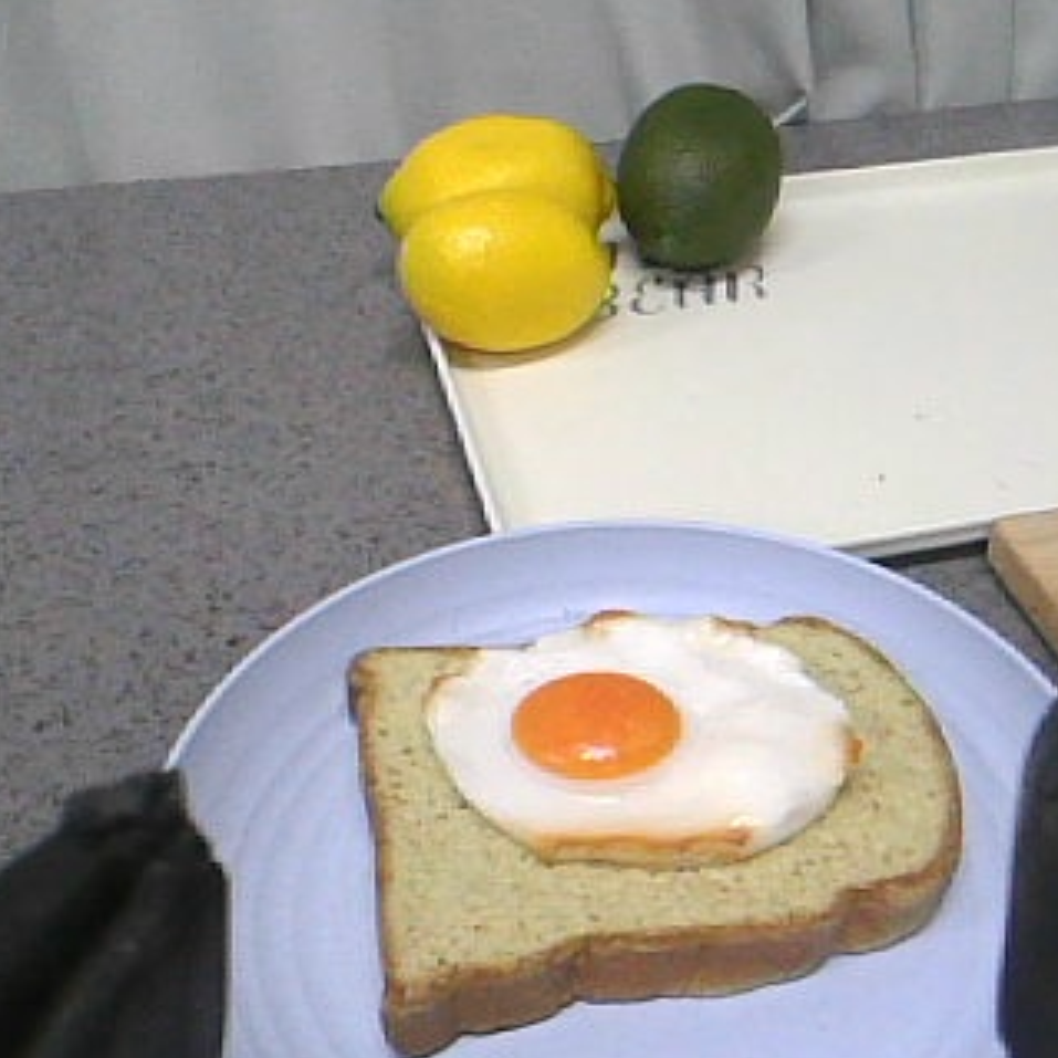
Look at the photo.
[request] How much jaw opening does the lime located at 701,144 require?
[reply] roughly 6.4 cm
